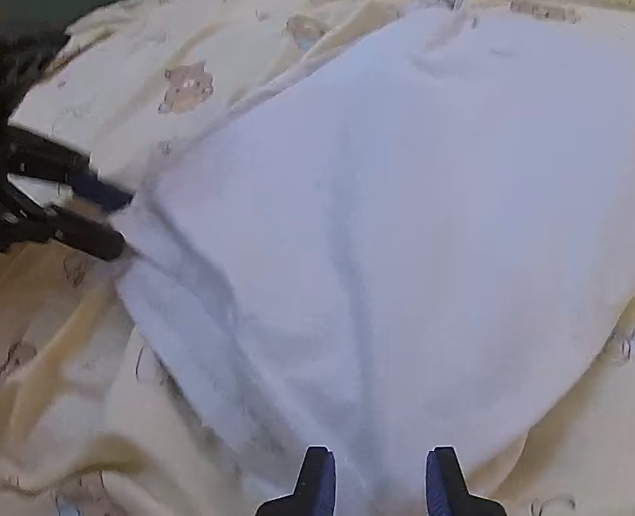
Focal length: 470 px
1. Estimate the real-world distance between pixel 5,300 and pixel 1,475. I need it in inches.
5.0 in
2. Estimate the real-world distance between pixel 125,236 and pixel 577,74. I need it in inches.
11.4 in
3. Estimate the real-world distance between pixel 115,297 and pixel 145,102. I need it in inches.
8.5 in
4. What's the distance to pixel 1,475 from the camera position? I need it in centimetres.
20.6 cm
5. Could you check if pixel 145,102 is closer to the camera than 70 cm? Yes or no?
yes
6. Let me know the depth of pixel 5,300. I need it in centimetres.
28.4 cm
